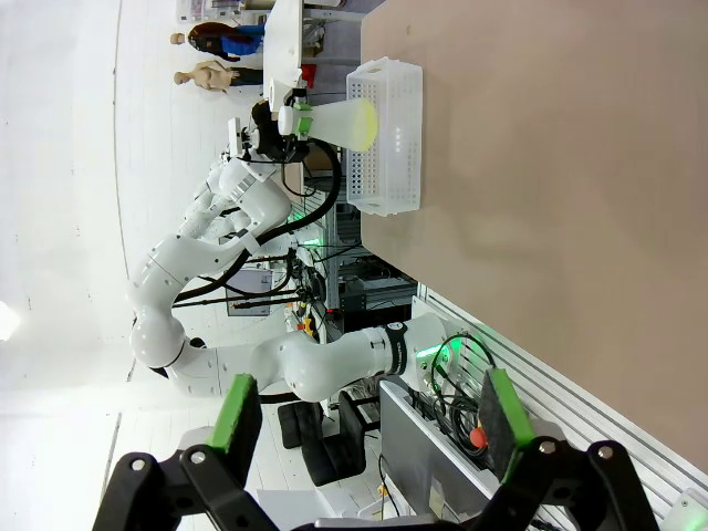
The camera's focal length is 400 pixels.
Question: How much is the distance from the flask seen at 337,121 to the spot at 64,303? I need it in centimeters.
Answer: About 520.8 cm.

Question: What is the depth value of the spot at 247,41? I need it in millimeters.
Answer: Roughly 3793 mm.

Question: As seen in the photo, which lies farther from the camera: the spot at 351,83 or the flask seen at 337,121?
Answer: The more distant is the spot at 351,83.

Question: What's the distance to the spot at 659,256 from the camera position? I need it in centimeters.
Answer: It's roughly 30.0 cm from the lens.

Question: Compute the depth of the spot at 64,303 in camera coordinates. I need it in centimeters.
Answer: I'd estimate 423.3 cm.

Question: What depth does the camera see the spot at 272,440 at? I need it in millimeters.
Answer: Its depth is about 3146 mm.

